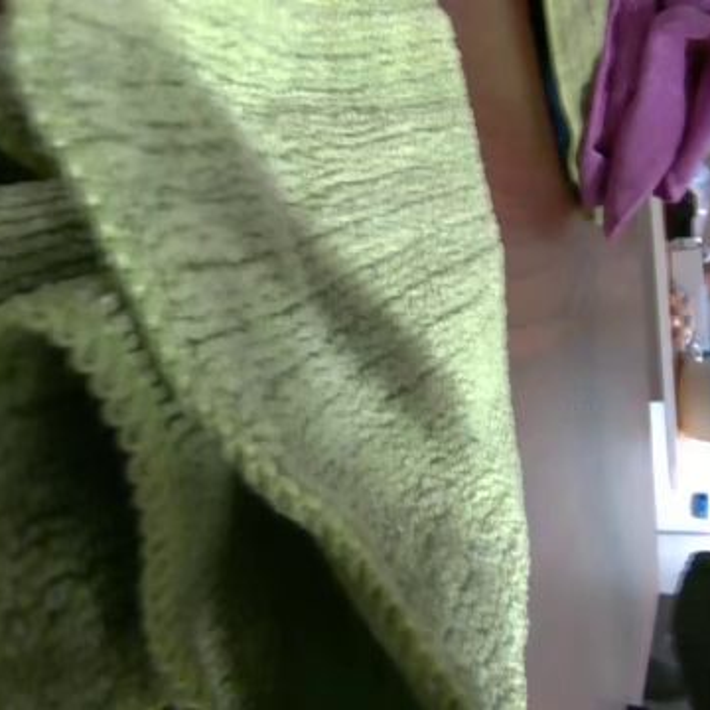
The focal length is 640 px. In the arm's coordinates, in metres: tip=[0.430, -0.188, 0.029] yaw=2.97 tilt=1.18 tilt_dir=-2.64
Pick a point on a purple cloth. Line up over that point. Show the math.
Purple cloth: pixel (673, 60)
Spot straight below the gripper: (367, 582)
Error right in the image ~ 0.283 m
Error up in the image ~ 0.243 m
Image right, in the arm's axes = (cos(yaw), sin(yaw)) = (cos(2.97), sin(2.97)) = (-0.985, 0.171)
Image up, in the arm's axes = (-sin(yaw), cos(yaw)) = (-0.171, -0.985)
Move = error right * image right + error up * image up = 0.283 * (-0.985, 0.171) + 0.243 * (-0.171, -0.985) = (-0.320, -0.191) m
Target = tip + move = (0.430, -0.188) + (-0.320, -0.191) = (0.110, -0.379) m
Distance to move = sqrt((-0.320)**2 + (-0.191)**2) = 0.373 m
Lined up to begin with (within 0.02 m)? 0.373 >= 0.02, so no
